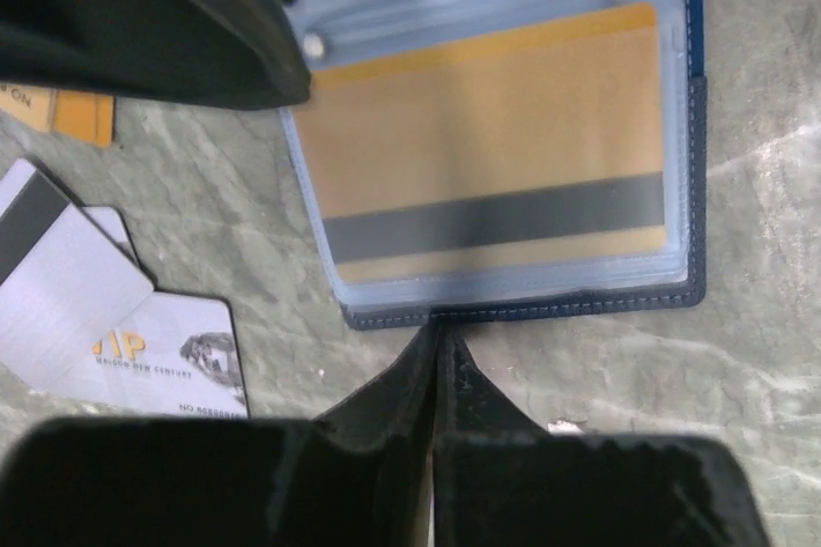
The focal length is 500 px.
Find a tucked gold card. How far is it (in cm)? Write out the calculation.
Position in the image: (481, 140)
Endpoints: (311, 180), (660, 125)
Size in the image = √((660 - 311)² + (180 - 125)²) = 353 px
Actual size ≈ 8.5 cm
Distance from the camera = focal length × actual size / size in the image = 500 × 8.5 / 353 = 12.0 cm
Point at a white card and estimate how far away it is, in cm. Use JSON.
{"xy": [59, 286], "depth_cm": 17.1}
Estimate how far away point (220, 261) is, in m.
0.16
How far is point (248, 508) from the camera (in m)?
0.03
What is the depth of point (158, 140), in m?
0.14
